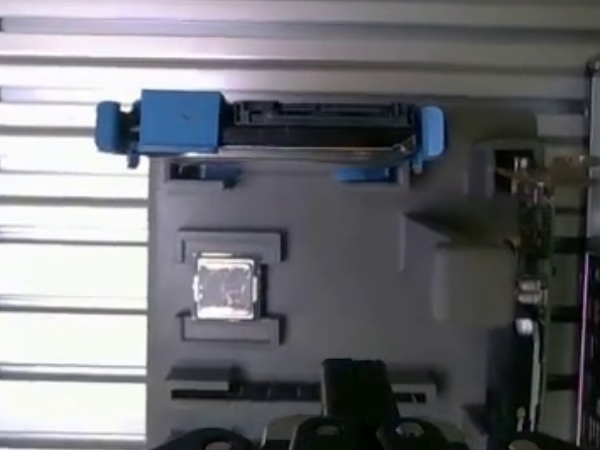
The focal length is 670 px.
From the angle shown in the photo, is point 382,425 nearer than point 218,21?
Yes

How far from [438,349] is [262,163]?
143 millimetres

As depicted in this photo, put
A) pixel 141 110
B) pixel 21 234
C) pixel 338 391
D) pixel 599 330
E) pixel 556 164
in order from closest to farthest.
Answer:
pixel 338 391 → pixel 141 110 → pixel 556 164 → pixel 599 330 → pixel 21 234

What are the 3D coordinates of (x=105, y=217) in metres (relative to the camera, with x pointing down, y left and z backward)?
(-0.005, 0.110, -0.381)

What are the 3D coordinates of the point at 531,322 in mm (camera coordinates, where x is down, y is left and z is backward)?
(44, -106, -308)

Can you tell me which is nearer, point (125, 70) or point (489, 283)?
point (489, 283)

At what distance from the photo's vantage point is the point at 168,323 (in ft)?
1.24

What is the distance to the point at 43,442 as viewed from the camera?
0.39 meters

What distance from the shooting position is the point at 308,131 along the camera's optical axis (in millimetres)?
223

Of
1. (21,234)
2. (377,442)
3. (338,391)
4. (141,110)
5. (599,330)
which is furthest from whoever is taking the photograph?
(21,234)

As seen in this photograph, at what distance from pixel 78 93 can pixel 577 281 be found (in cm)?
30.4

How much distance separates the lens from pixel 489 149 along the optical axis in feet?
1.09

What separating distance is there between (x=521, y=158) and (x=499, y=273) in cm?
10.6

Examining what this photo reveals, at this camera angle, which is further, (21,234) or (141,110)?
(21,234)

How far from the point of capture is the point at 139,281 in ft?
1.26

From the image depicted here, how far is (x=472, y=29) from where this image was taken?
370mm

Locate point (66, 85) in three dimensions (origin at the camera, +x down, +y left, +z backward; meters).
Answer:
(-0.079, 0.133, -0.376)

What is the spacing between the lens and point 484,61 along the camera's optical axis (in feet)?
1.22

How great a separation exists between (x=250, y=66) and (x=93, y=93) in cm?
9.1

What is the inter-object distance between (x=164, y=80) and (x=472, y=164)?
178mm

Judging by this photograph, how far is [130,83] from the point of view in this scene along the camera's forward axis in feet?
1.23

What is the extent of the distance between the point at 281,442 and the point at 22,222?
12.19 inches

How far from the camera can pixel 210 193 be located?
370 mm
